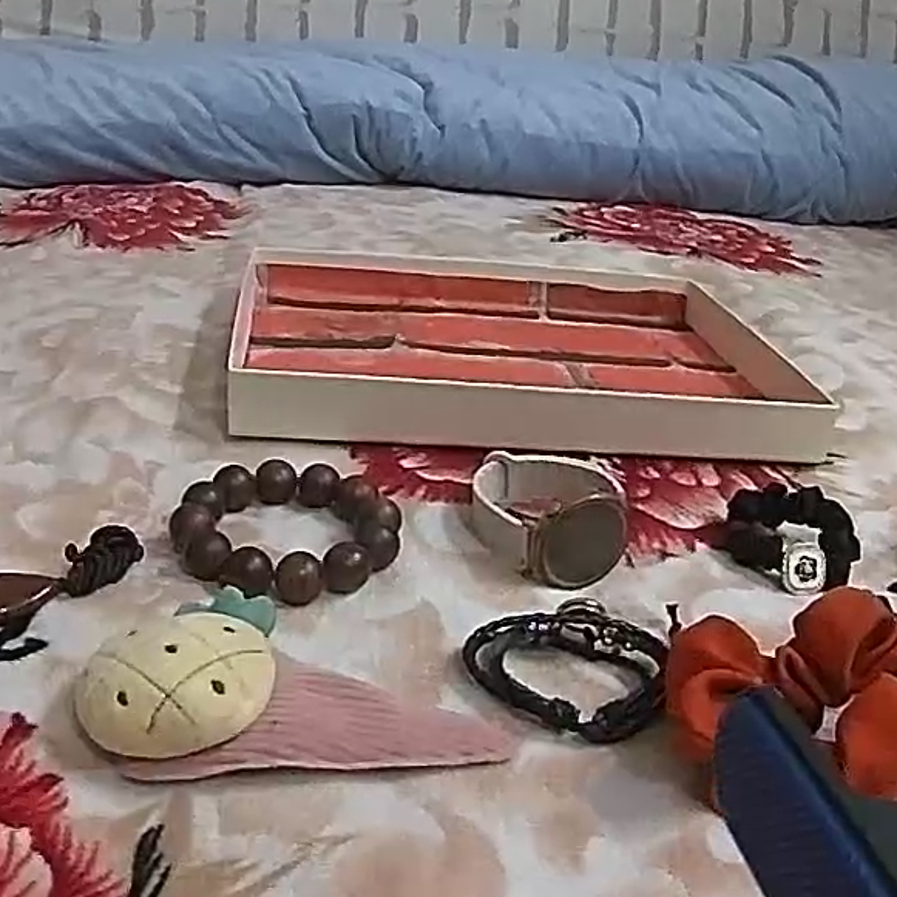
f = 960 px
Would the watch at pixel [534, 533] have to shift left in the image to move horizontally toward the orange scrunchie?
no
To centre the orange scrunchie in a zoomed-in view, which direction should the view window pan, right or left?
right
